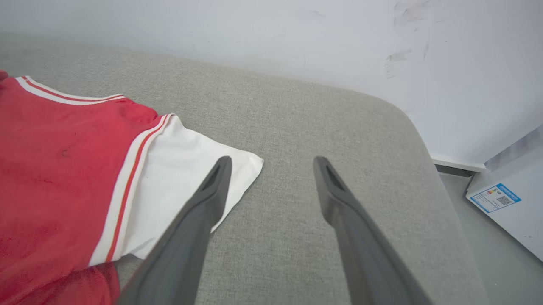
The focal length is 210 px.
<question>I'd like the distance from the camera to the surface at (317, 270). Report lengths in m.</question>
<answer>Around 0.186 m.</answer>
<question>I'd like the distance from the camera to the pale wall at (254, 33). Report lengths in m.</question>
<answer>Around 0.466 m.</answer>
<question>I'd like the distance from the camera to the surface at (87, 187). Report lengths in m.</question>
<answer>Around 0.170 m.</answer>
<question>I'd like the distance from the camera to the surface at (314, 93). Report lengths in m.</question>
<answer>Around 0.363 m.</answer>
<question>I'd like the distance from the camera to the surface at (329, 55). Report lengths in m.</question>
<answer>Around 0.483 m.</answer>
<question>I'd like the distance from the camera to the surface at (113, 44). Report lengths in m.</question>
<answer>Around 0.516 m.</answer>
